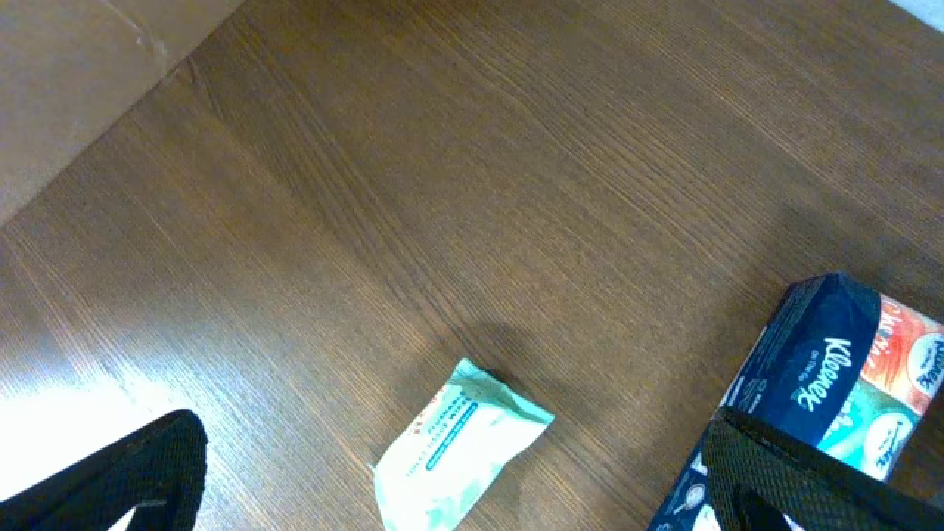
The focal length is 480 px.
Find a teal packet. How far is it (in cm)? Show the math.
Position in the image: (477, 425)
Edge pixels: (412, 424), (487, 486)
Size in pixels = sqrt((487 - 412)^2 + (486 - 424)^2) = 97 px
Real size ≈ 6.1 cm
Distance from the camera = focal length * real size / size in pixels = 480 * 6.1 / 97 = 30.2 cm
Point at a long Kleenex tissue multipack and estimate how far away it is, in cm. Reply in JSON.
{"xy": [837, 381], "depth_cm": 25.8}
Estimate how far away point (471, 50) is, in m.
0.394
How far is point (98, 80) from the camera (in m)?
0.387
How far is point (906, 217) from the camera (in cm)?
32.8
